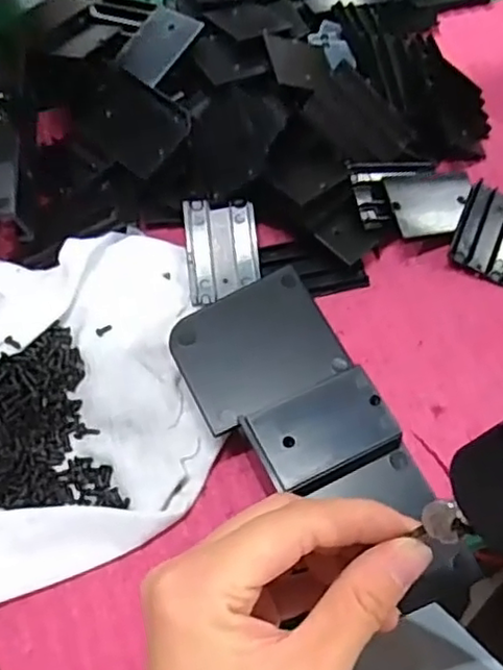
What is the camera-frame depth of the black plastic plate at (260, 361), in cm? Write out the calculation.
Edges: (186, 386), (324, 316)
Actual span across the line of sight ≈ 7.1 cm
Apparent span = √((324 − 186)² + (386 − 316)²) = 155 px
Focal length ≈ 680 px
Depth = focal length × actual span ÷ apparent span = 680 × 7.1 ÷ 155 = 31.1 cm
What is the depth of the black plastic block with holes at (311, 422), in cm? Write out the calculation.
Edges: (261, 463), (382, 400)
Actual span across the line of sight ≈ 5.8 cm
Apparent span = √((382 − 261)² + (463 − 400)²) = 136 px
Depth = focal length × actual span ÷ apparent span = 680 × 5.8 ÷ 136 = 29.0 cm
